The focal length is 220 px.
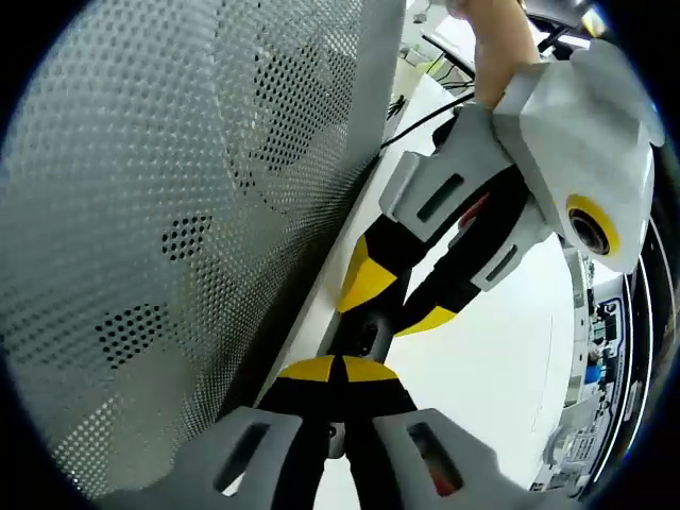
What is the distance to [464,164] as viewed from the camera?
0.079 meters

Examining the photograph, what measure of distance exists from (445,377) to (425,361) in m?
0.035

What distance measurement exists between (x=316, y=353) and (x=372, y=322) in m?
0.043

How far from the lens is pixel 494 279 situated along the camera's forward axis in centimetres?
11.3

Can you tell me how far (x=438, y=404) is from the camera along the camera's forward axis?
0.509 ft

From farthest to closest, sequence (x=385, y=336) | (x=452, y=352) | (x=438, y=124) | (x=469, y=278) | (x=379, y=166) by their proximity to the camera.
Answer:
(x=438, y=124) > (x=379, y=166) > (x=452, y=352) > (x=385, y=336) > (x=469, y=278)

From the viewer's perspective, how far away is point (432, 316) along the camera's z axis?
5.13 inches

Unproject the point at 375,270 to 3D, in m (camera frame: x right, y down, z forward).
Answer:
(0.019, 0.008, 0.114)

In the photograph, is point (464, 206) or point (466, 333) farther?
point (466, 333)

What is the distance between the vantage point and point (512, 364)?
0.220 meters

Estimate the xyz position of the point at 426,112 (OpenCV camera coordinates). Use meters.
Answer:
(0.157, -0.253, 0.315)

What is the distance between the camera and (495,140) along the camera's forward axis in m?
0.068

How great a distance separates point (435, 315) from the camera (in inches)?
5.09

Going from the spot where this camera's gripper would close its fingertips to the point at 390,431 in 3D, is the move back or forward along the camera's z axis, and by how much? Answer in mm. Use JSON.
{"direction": "back", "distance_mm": 80}

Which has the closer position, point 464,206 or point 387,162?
point 464,206

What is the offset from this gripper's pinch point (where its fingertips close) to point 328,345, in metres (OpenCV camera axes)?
(-0.017, 0.004, 0.009)

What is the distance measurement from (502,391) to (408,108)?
1.450ft

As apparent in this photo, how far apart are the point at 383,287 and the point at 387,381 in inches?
2.10

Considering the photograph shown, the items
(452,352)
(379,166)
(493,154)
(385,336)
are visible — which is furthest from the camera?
(379,166)

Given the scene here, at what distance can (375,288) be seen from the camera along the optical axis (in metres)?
0.121

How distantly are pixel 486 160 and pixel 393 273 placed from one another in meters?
0.073

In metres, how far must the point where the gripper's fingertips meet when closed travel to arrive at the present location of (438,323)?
0.056

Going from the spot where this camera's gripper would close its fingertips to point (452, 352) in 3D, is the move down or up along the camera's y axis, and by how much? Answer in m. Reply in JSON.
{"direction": "down", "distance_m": 0.037}

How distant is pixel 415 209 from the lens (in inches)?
3.71

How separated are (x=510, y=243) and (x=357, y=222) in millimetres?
114

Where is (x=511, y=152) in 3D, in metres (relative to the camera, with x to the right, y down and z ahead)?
(0.073, -0.043, 0.065)
